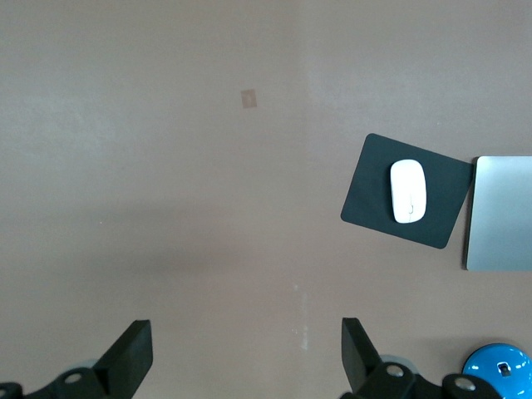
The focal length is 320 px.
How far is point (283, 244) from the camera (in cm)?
59.2
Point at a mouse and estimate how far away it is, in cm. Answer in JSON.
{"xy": [407, 191], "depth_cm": 55.4}
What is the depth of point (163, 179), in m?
0.572
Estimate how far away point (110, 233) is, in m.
0.588
